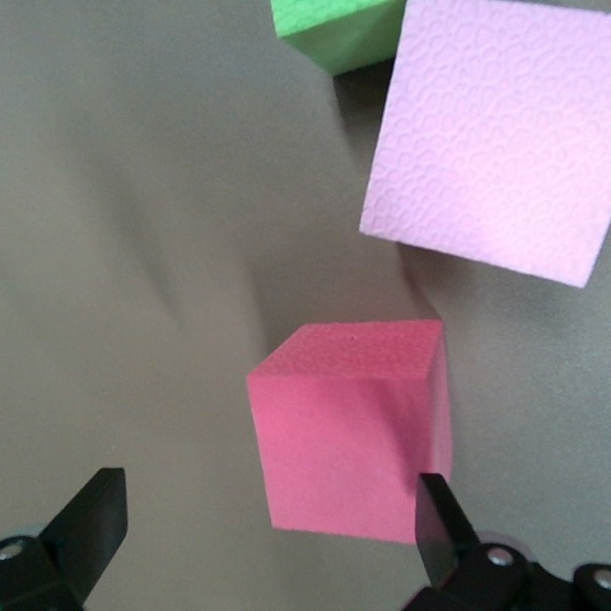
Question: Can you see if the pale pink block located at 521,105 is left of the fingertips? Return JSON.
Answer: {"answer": false}

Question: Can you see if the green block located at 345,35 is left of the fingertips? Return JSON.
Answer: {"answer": false}

